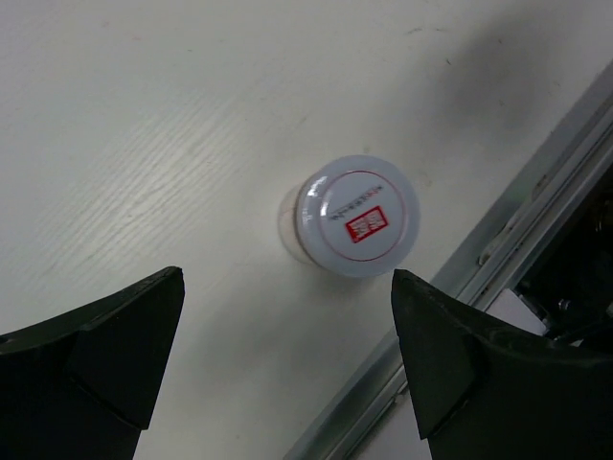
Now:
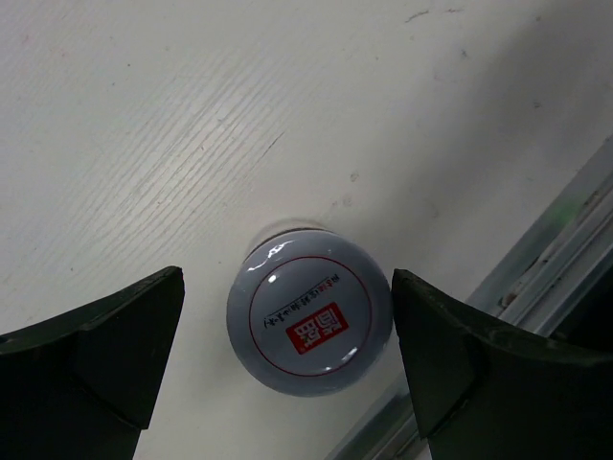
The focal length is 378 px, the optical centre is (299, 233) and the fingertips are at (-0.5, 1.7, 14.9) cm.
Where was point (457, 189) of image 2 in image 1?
[443, 164]
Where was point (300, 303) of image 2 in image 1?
[354, 205]
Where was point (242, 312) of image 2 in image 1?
[313, 220]
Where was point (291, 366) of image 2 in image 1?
[350, 252]
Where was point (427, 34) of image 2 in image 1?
[421, 45]
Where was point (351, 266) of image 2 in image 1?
[390, 180]
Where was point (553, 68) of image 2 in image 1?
[512, 76]
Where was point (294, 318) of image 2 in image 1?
[350, 215]
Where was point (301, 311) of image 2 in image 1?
[355, 211]
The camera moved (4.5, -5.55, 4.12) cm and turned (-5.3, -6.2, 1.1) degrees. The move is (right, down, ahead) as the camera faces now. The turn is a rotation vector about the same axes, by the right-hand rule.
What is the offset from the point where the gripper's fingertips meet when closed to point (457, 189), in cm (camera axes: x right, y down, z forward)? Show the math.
Same point in image 1: (443, 164)
Lens distortion: small
Corrected for the turn = (443, 164) rotated by (5.3, 6.2, -1.1) degrees = (494, 119)
Shift in y = 119 - 189 = -70 px
Pixels from centre = 119 - 233 = -114 px
Depth = (focal length * move down - pixels from centre * move ahead) / shift = (378 * (-5.55) - (-114) * 4.12) / (-70) = (-2097.9 - (-469.68)) / (-70) = -1628.22 / (-70) = 23.3 cm
Right of the camera = (x - centre x) * depth / focal length = (457 - 299) * 23.3 / 378 = 9.7 cm
Down from the camera = (y - centre y) * depth / focal length = (189 - 233) * 23.3 / 378 = -2.7 cm
Offset = (right, down, depth) - fingertips = (9.7, -2.7, 23.3) - (-0.5, 1.7, 14.9) = (10.2, -4.4, 8.4) cm
Between the fingers? no
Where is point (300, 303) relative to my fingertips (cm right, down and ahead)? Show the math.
Same point in image 1: (354, 205)
Lens distortion: small
Corrected for the turn = (354, 205) rotated by (5.3, 6.2, -1.1) degrees = (397, 167)
Shift in y = 167 - 303 = -136 px
Pixels from centre = 167 - 233 = -66 px
Depth = (focal length * move down - pixels from centre * move ahead) / shift = (378 * (-5.55) - (-66) * 4.12) / (-136) = (-2097.9 - (-271.92)) / (-136) = -1825.98 / (-136) = 13.4 cm
Right of the camera = (x - centre x) * depth / focal length = (300 - 299) * 13.4 / 378 = 0.0 cm
Down from the camera = (y - centre y) * depth / focal length = (303 - 233) * 13.4 / 378 = 2.5 cm
Offset = (right, down, depth) - fingertips = (0.0, 2.5, 13.4) - (-0.5, 1.7, 14.9) = (0.5, 0.8, -1.5) cm
Between the fingers? yes
